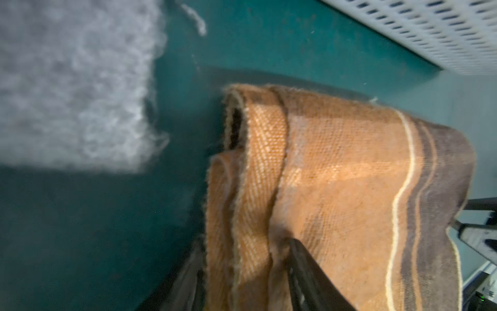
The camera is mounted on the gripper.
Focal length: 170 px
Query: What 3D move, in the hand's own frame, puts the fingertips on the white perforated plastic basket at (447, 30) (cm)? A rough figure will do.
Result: 14 centimeters right / 10 centimeters up / 8 centimeters forward
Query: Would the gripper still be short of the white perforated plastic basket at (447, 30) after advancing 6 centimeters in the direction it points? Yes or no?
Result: yes
